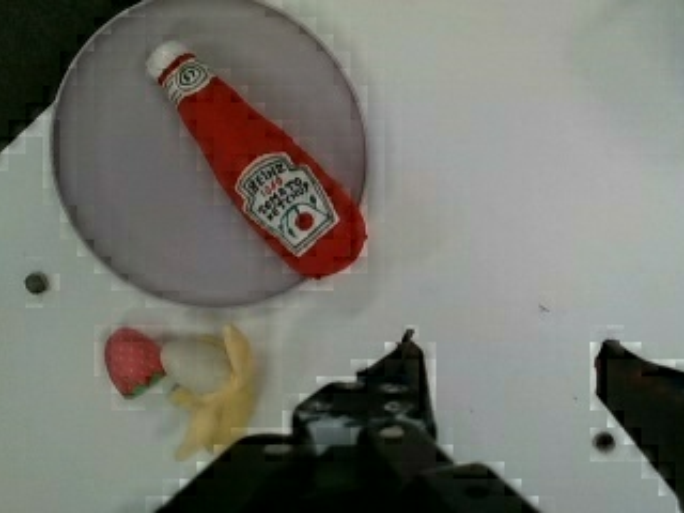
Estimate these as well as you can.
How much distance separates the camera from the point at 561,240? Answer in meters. 0.539 meters
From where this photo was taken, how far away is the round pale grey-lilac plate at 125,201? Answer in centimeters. 54.8 centimeters
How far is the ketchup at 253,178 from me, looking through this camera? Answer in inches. 19.1 inches
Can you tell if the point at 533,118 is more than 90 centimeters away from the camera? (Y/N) N
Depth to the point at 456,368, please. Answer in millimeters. 537 millimeters
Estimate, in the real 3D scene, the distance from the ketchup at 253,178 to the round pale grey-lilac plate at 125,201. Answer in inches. 5.0 inches
